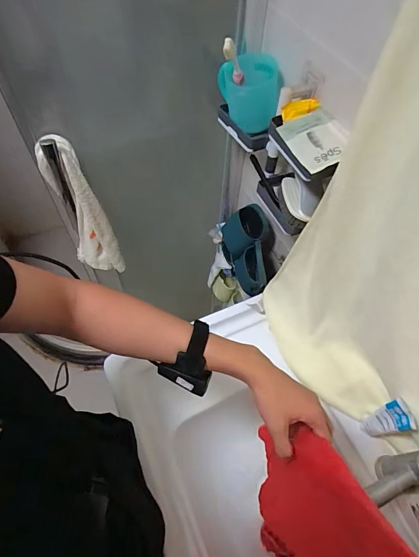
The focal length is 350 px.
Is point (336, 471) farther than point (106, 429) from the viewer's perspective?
No

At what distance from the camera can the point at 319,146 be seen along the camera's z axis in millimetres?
511

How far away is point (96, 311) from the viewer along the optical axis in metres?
0.391

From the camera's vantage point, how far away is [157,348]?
0.412 meters

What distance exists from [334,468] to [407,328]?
0.222 metres

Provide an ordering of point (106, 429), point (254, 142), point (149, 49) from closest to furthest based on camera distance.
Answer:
point (106, 429) → point (254, 142) → point (149, 49)

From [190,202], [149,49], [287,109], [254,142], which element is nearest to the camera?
[287,109]

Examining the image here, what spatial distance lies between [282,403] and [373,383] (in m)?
0.321

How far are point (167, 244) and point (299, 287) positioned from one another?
0.531 metres

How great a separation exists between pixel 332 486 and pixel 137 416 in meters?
0.394

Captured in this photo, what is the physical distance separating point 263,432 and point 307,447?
0.162 metres

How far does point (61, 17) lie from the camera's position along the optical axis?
0.813 m

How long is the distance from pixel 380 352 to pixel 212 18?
0.592m

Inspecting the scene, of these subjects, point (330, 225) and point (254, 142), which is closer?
point (330, 225)

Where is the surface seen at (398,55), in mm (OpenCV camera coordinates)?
(194, -229, 361)

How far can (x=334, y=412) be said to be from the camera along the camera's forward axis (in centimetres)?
68.4

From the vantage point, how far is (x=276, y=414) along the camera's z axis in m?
0.411

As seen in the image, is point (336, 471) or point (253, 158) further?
point (253, 158)

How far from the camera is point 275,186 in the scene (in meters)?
0.679

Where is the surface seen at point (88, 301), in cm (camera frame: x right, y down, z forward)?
(-13.6, 2.6, 38.9)

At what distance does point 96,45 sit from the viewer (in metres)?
0.794

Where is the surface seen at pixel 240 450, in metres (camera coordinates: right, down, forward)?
(0.063, 0.355, 0.716)

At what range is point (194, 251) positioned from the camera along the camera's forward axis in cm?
109.6
